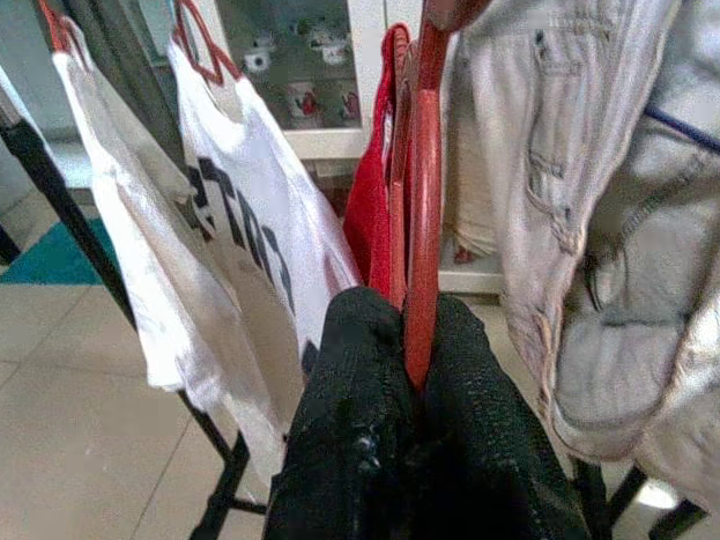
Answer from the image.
Q: How far does pixel (517, 256) lie from the point of view of this shot in centimeters? Tell me briefly.
A: 40.3 cm from the camera.
Q: How far does pixel (654, 287) lie from the point of view of this shot in centimeters? Tell me briefly.
A: 34.9 cm from the camera.
Q: How far does pixel (673, 283) lie from the point of view of this shot in centimeters? Tell me briefly.
A: 33.7 cm from the camera.
Q: How far does pixel (288, 164) lie from the point of view of this shot in centimeters? Tell me briefly.
A: 29.2 cm from the camera.
Q: How far does pixel (260, 49) lie from the point of view of this shot in centimeters? Tell me briefly.
A: 96.7 cm from the camera.
